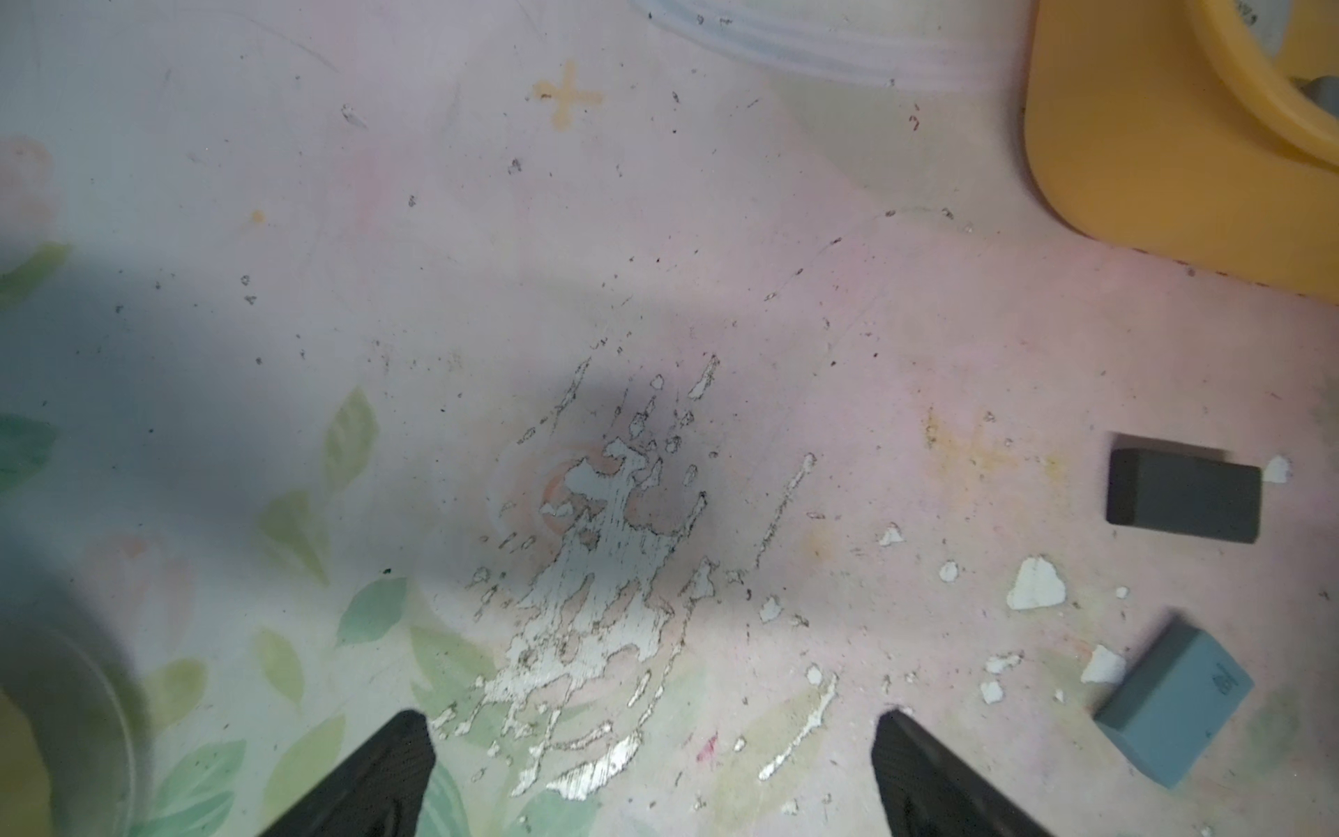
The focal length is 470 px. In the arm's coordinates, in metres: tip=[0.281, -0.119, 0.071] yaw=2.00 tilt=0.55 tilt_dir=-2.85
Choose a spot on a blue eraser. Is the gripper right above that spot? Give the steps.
Blue eraser: pixel (1188, 684)
Where the gripper would land: (644, 615)
Error right in the image ≈ 0.178 m
Error up in the image ≈ -0.022 m
Image right, in the arm's axes = (cos(yaw), sin(yaw)) = (cos(2.00), sin(2.00)) = (-0.416, 0.909)
Image up, in the arm's axes = (-sin(yaw), cos(yaw)) = (-0.909, -0.416)
Move = error right * image right + error up * image up = 0.178 * (-0.416, 0.909) + (-0.022) * (-0.909, -0.416) = (-0.054, 0.171) m
Target = tip + move = (0.281, -0.119) + (-0.054, 0.171) = (0.227, 0.052) m
Length of the move = sqrt((-0.054)^2 + 0.171^2) = 0.179 m
Lined up (within 0.02 m)? 0.179 >= 0.02, so no
